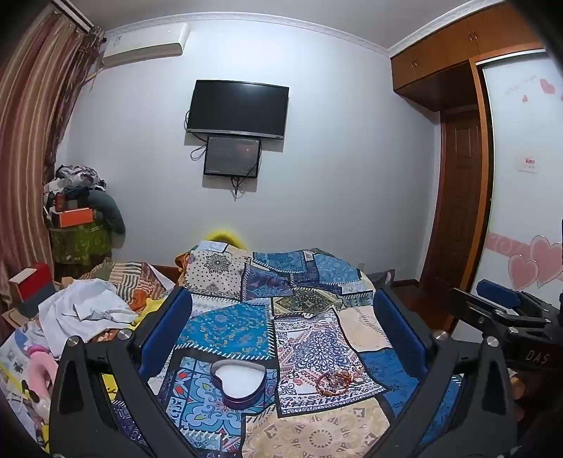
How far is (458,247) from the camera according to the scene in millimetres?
1541

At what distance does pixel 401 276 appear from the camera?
210.2 cm

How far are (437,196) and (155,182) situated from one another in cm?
268.6

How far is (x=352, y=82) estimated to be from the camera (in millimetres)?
1569

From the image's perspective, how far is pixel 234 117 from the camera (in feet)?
4.630

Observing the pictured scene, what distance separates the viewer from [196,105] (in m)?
1.333

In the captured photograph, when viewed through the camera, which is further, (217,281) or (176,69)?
(176,69)

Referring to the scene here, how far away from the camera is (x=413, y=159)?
1.829 meters

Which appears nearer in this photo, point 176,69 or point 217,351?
point 217,351

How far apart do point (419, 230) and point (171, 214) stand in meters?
2.398

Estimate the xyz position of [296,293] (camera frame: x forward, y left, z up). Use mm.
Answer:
(707, -49, -224)

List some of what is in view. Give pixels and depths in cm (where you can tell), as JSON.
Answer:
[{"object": "heart-shaped tin", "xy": [238, 382], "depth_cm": 29.7}, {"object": "patchwork quilt", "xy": [229, 327], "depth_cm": 46.8}, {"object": "bed", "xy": [309, 433]}]

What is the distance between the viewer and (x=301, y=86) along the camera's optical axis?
150.6 centimetres

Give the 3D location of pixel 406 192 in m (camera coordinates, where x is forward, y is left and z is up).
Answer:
(1.883, -1.236, 0.340)

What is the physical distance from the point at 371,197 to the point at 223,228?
130.0 cm

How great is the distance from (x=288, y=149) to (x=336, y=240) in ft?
2.837

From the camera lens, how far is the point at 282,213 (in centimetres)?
169.9

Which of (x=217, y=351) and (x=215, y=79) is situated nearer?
(x=217, y=351)
